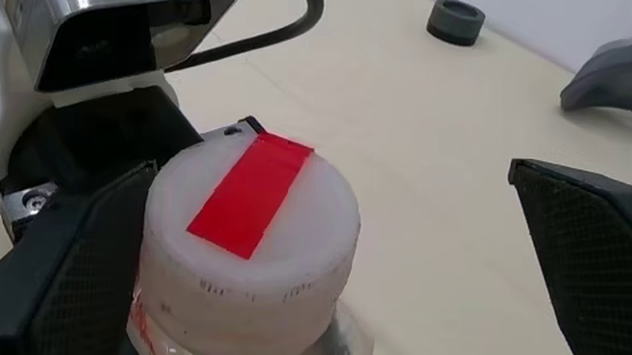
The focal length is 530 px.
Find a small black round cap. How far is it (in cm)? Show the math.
Pixel: (455, 23)
Edge pixels: (432, 13), (479, 32)
Apparent size = √((479 − 432)² + (32 − 13)²) = 51 px
True size ≈ 6.3 cm
Distance = focal length × true size / apparent size = 530 × 6.3 / 51 = 65.5 cm
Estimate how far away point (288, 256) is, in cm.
8.7
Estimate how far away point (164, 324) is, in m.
0.095
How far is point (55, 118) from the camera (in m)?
0.141
